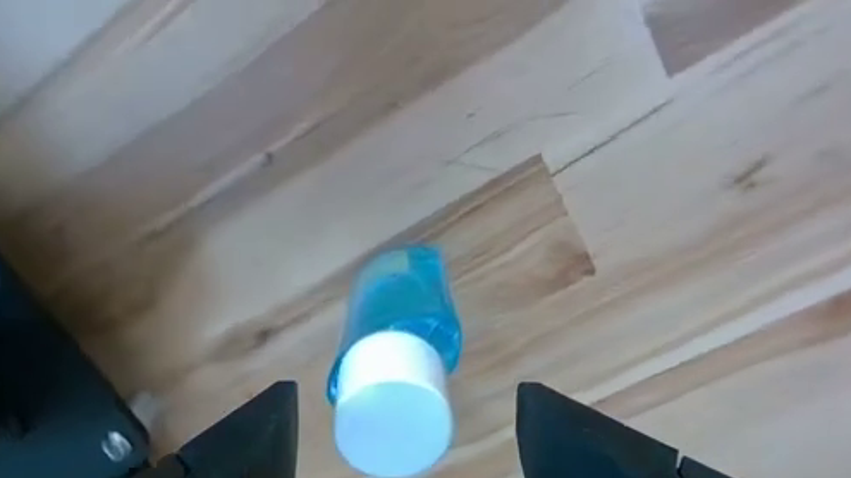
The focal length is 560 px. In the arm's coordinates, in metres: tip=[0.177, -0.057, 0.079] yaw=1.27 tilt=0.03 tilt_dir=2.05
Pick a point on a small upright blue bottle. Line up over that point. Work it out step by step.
Small upright blue bottle: pixel (397, 344)
Going straight down, the gripper lands at: (403, 411)
Offset right in the image ≈ -0.001 m
Offset up in the image ≈ 0.013 m
Image right, in the arm's axes = (cos(yaw), sin(yaw)) = (cos(1.27), sin(1.27)) = (0.296, 0.955)
Image up, in the arm's axes = (-sin(yaw), cos(yaw)) = (-0.955, 0.296)
Move = offset right × image right + offset up × image up = -0.001 × (0.296, 0.955) + 0.013 × (-0.955, 0.296) = (-0.013, 0.003) m
Target = tip + move = (0.177, -0.057) + (-0.013, 0.003) = (0.164, -0.054) m
Distance to move = √((-0.013)² + 0.003²) = 0.013 m
Already lined up (within 0.02 m)? 0.013 < 0.02, so yes
